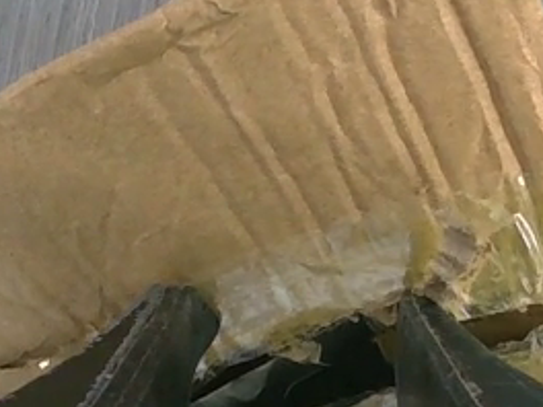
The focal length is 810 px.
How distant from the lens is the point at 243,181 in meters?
0.126

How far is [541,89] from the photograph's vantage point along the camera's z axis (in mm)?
118

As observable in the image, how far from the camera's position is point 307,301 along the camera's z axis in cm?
13.0

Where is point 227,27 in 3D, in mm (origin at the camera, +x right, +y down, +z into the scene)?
(-7, -26, 122)

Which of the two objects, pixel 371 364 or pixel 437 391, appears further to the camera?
pixel 371 364

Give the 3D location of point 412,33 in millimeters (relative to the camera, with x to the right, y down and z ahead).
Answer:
(21, -25, 119)

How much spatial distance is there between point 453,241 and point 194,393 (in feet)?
0.165

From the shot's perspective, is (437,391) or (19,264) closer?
(437,391)

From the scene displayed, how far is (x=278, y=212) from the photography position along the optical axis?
12.7 centimetres

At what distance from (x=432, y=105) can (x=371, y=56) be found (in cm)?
1.2

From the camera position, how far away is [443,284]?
125mm

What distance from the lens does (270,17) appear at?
0.121m

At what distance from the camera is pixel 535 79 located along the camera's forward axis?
118 millimetres

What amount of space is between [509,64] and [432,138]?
1.6cm

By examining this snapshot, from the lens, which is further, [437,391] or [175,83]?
[175,83]

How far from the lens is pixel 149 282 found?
0.425ft

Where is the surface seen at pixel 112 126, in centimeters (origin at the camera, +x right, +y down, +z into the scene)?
(-2.4, -1.2, 12.5)

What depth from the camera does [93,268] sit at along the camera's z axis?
129mm

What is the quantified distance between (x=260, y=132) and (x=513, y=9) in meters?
0.042
